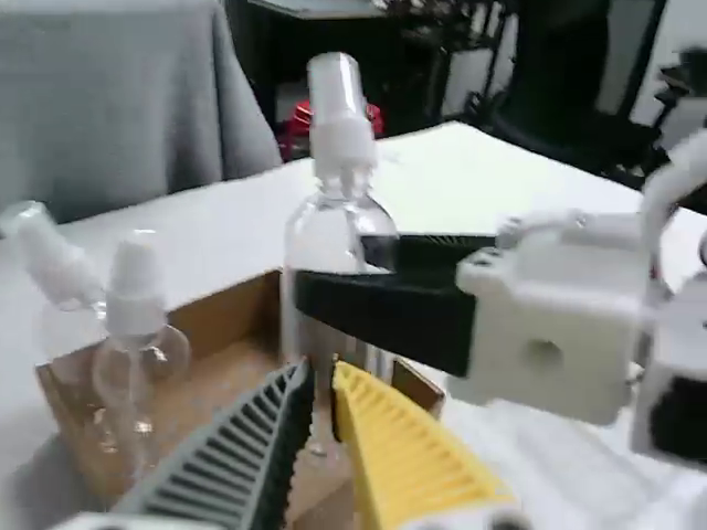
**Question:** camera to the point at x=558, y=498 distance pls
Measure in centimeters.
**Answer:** 26.5 cm

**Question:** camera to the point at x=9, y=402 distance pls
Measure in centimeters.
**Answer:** 31.2 cm

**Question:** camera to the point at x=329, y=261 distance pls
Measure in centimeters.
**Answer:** 16.9 cm

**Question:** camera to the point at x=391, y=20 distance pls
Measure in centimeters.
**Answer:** 174.9 cm

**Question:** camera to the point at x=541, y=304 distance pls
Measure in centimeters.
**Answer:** 11.7 cm

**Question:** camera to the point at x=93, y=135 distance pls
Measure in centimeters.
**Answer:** 44.3 cm

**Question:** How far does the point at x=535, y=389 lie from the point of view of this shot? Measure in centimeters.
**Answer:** 12.3 cm

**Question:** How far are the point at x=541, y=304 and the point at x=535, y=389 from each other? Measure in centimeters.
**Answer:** 2.2 cm

